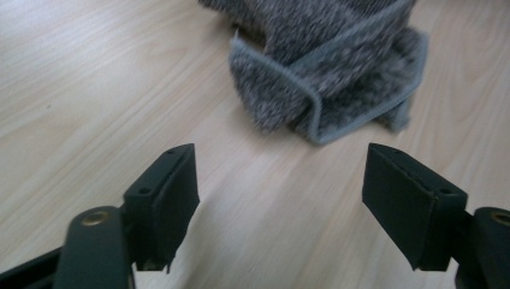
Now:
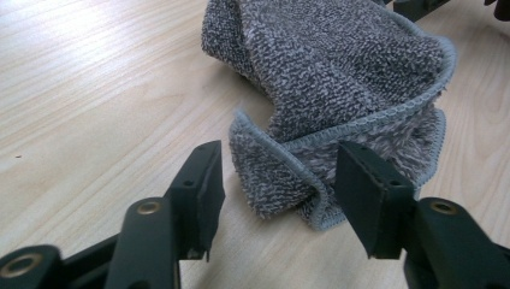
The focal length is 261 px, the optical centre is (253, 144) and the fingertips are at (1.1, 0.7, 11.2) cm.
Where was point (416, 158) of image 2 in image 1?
[400, 70]
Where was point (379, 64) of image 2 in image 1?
out of view
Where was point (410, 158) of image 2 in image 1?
[394, 71]
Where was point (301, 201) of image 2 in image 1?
[298, 115]
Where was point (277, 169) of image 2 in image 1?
[274, 85]
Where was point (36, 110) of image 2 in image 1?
[59, 69]
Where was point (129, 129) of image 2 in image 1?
[140, 79]
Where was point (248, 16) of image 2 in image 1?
out of view
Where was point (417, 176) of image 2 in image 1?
[402, 87]
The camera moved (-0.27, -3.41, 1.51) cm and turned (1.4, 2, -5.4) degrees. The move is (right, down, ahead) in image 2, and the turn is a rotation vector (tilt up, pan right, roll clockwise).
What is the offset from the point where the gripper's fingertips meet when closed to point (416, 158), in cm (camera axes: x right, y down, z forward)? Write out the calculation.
Same point in image 1: (400, 70)
Lens distortion: small
Without the rotation = (400, 70) rotated by (-1.4, -2, 5.4) degrees = (393, 92)
Parallax in y = 92 - 158 = -66 px
Pixels from centre = 92 - 144 = -52 px
Depth = (focal length * move down - pixels from centre * move ahead) / parallax = (261 * (-3.41) - (-52) * 1.51) / (-66) = (-890.01 - (-78.52)) / (-66) = -811.49 / (-66) = 12.3 cm
Right of the camera = (x - centre x) * depth / focal length = (416 - 253) * 12.3 / 261 = 7.7 cm
Down from the camera = (y - centre y) * depth / focal length = (158 - 144) * 12.3 / 261 = 0.7 cm
Offset = (right, down, depth) - fingertips = (7.7, 0.7, 12.3) - (1.1, 0.7, 11.2) = (6.6, 0.0, 1.1) cm
Would the fingertips close on that exact spot? no
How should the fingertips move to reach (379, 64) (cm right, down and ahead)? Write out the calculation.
Same point in image 1: out of view, so can't triangulate
Estimated depth ~ 12.6 cm
Right of the camera = (x - centre x) * depth / focal length = (379 - 253) * 12.6 / 261 = 6.1 cm
Down from the camera = (y - centre y) * depth / focal length = (64 - 144) * 12.6 / 261 = -3.9 cm
Offset = (right, down, depth) - fingertips = (6.1, -3.9, 12.6) - (1.1, 0.7, 11.2) = (5.0, -4.6, 1.4) cm
Would the fingertips close on that exact spot? no
